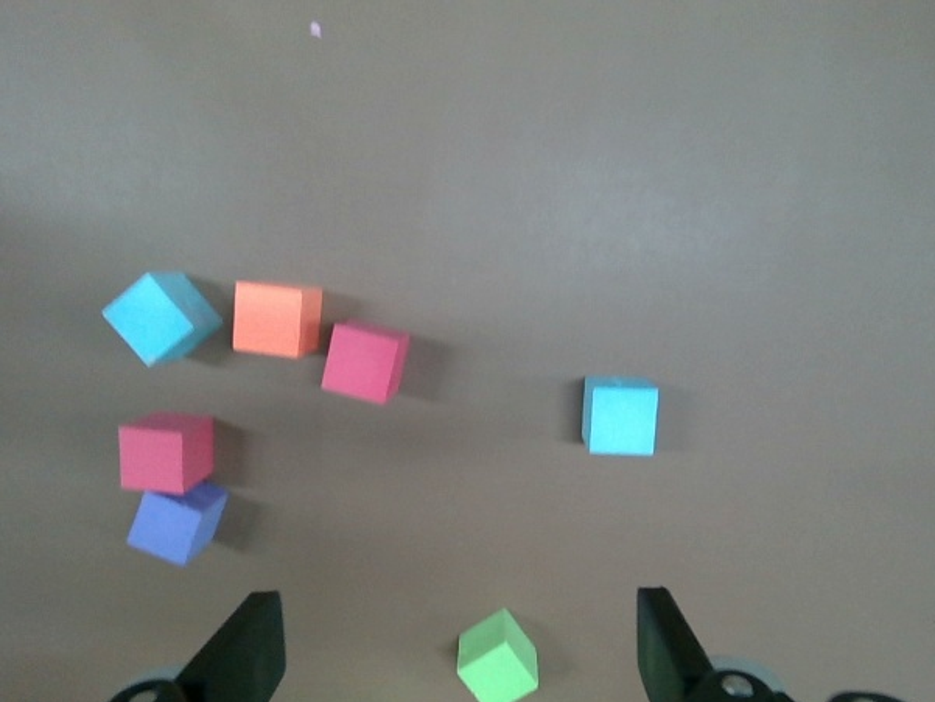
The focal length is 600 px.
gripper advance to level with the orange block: 374 mm
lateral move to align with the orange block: left: 182 mm
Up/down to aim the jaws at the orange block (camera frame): up
